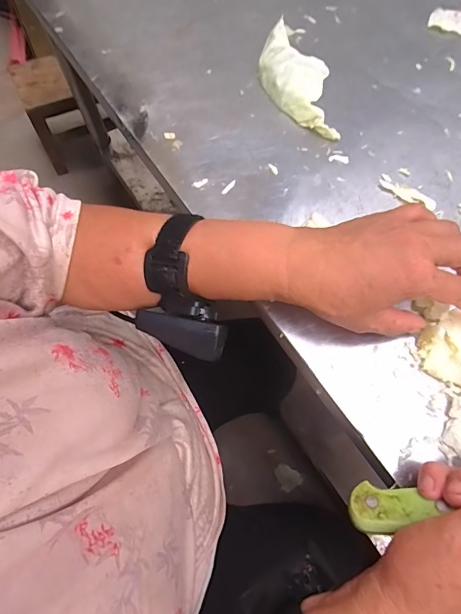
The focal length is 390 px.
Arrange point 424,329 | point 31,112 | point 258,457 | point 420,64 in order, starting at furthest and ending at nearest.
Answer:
1. point 31,112
2. point 258,457
3. point 420,64
4. point 424,329

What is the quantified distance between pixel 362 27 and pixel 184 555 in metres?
0.606

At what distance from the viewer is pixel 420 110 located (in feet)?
1.409

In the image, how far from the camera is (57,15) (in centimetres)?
46.6

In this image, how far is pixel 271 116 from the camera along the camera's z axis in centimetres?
40.7

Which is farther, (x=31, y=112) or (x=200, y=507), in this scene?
(x=31, y=112)

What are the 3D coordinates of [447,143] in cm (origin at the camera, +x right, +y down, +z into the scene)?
(23.0, -17.4, 41.5)

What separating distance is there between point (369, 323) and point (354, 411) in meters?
0.072

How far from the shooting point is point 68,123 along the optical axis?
1.214m

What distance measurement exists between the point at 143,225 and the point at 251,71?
26.3 cm

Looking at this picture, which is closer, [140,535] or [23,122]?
[140,535]

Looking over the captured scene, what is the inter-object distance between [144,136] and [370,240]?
0.257 m

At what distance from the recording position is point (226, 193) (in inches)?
14.59

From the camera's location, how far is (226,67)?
17.14 inches

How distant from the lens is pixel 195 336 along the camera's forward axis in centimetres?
29.7

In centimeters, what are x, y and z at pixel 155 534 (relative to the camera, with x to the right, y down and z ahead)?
(-5.4, 16.5, 28.3)

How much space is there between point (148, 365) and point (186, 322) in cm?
21.9

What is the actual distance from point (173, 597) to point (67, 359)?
182 millimetres

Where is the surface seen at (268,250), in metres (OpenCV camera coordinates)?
(0.025, -0.037, 0.260)

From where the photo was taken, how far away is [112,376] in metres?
0.300

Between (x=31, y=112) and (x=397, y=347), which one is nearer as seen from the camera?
(x=397, y=347)

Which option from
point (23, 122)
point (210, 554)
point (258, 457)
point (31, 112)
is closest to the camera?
point (210, 554)

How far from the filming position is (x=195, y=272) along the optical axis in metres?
0.273
